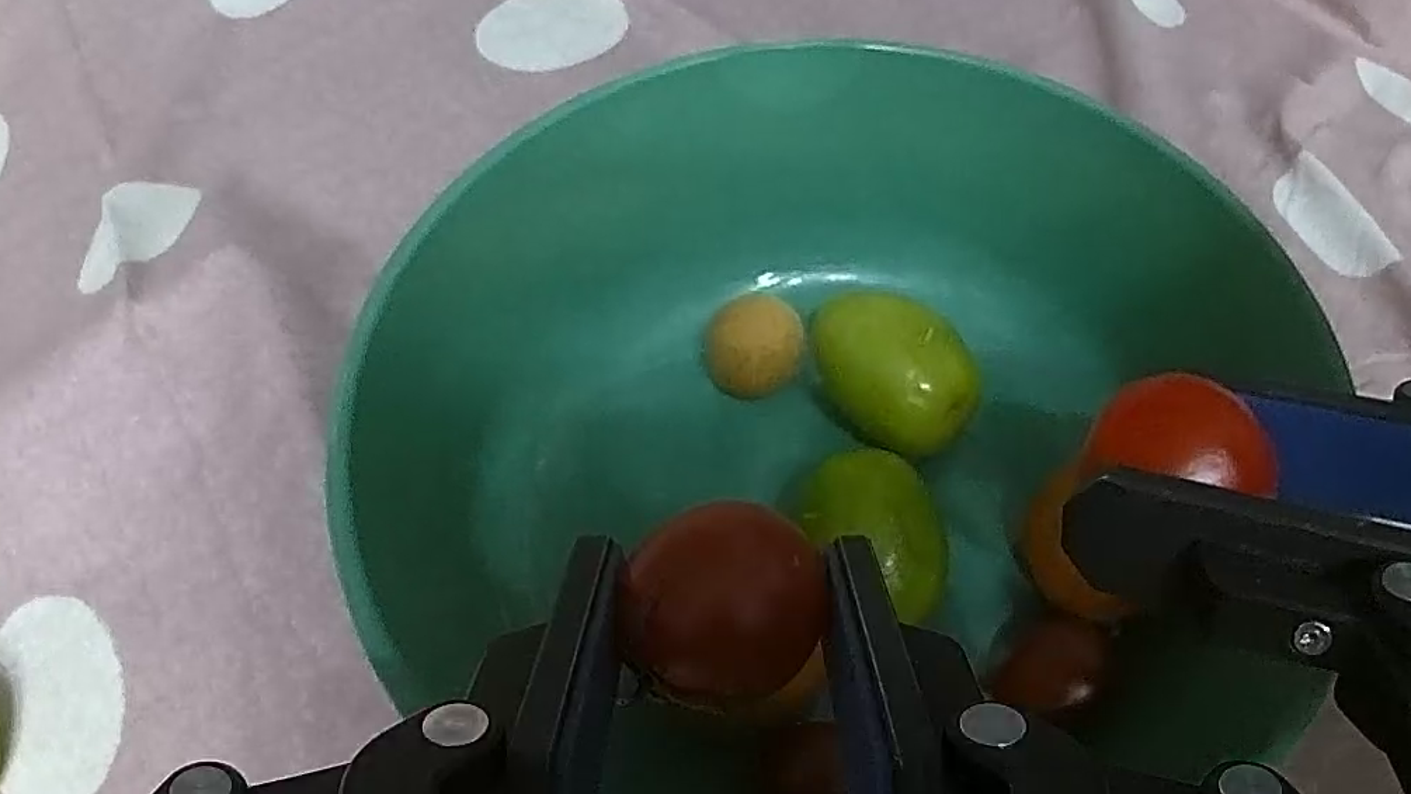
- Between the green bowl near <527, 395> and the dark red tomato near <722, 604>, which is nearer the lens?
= dark red tomato
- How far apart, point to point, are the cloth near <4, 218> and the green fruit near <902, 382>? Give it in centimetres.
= 40.7
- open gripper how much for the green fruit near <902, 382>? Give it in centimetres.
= 4.8
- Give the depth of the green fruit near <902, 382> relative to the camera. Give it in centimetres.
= 21.0
